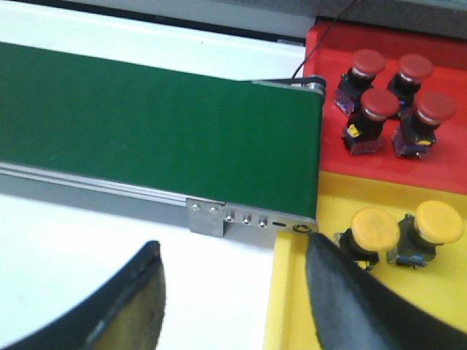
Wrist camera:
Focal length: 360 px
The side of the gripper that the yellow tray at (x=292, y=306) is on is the right.
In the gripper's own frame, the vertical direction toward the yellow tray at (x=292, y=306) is down.
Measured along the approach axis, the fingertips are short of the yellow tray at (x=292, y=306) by 16.2 centimeters.
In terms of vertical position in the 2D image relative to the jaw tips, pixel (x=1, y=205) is further up.
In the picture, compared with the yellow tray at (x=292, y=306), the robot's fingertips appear higher.
